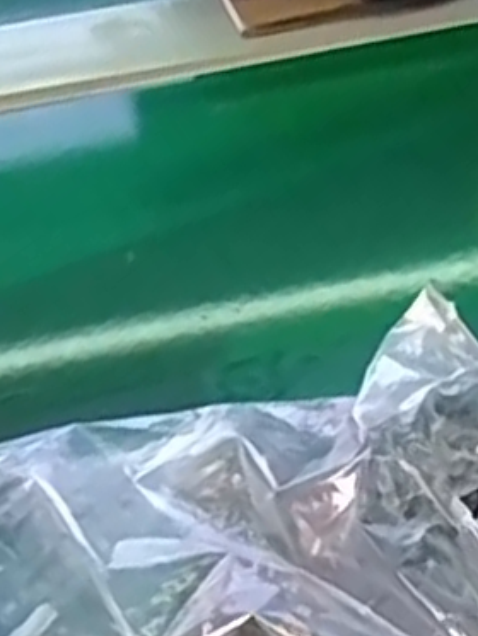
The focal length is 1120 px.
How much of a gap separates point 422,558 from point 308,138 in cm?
58.7

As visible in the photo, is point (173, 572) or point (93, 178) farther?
point (93, 178)

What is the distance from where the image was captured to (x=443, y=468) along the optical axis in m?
0.392

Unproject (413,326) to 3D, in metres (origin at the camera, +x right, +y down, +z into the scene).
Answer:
(0.073, 0.004, 0.463)

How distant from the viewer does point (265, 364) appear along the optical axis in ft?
1.800

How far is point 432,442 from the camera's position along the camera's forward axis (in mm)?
400

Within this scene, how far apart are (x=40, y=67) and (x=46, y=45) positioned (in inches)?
0.64

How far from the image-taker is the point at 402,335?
46.1 cm

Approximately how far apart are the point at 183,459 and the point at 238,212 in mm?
501

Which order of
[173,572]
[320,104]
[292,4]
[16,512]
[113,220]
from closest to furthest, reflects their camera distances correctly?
[173,572] < [16,512] < [292,4] < [320,104] < [113,220]

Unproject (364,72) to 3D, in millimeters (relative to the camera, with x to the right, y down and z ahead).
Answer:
(94, -183, 845)

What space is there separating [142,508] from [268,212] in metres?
0.539

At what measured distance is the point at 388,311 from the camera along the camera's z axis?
56.0 cm

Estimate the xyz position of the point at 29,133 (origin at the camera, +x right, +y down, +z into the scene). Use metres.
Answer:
(-0.168, -0.148, 0.923)

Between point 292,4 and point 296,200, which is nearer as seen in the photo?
point 292,4

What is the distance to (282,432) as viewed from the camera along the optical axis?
476 mm

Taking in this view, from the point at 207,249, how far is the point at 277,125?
136mm

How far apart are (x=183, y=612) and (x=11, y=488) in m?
0.116

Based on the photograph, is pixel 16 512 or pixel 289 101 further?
pixel 289 101

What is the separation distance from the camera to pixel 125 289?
979 mm

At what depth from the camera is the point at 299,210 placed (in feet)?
3.131

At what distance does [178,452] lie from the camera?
48.6 cm

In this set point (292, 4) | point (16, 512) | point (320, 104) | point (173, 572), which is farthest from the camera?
point (320, 104)
